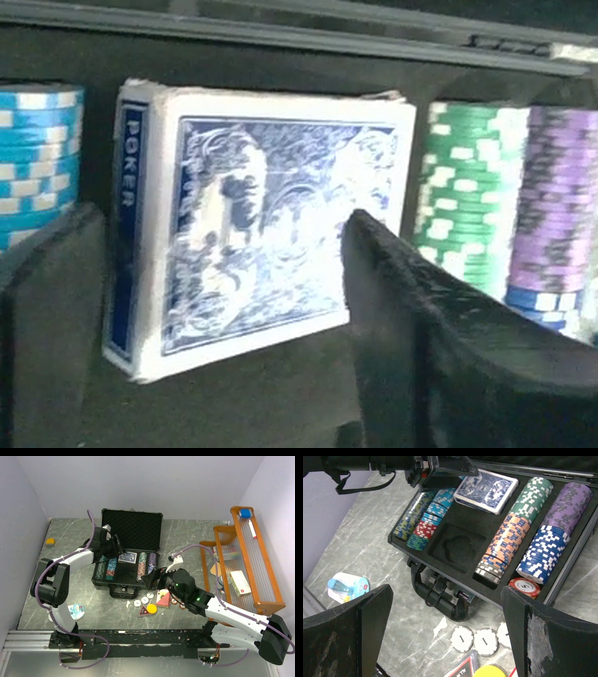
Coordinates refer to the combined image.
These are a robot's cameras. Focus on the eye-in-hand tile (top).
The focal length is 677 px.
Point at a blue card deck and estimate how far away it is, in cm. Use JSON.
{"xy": [261, 183], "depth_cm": 17.2}
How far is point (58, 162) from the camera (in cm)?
13.5
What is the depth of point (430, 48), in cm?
20.6
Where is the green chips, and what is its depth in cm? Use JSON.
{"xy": [467, 183], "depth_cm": 21.1}
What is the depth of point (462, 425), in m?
0.065
